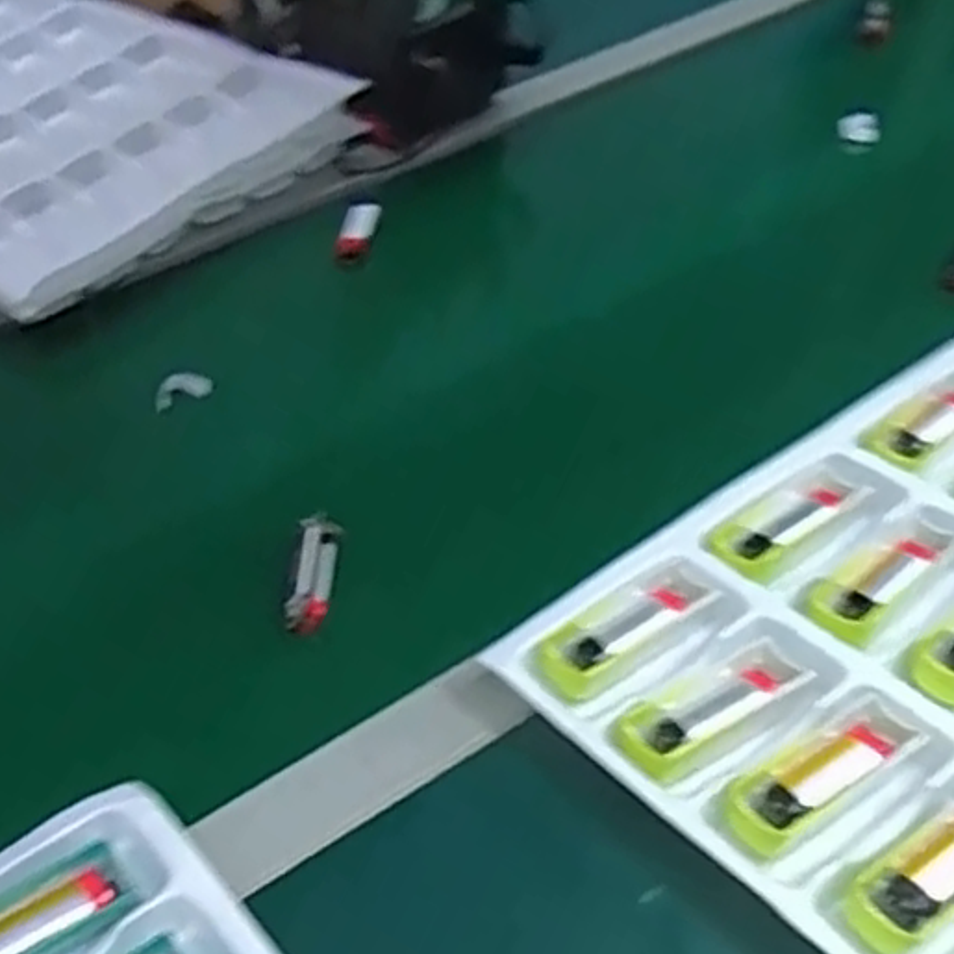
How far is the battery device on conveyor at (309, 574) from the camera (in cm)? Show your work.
Edges: (326, 516), (300, 635)
Actual size ≈ 5.9 cm
Size in pixels = √((326 - 300)² + (635 - 516)²) = 122 px
Focal length ≈ 1140 px
Depth = focal length · actual size / size in pixels = 1140 · 5.9 / 122 = 55.1 cm
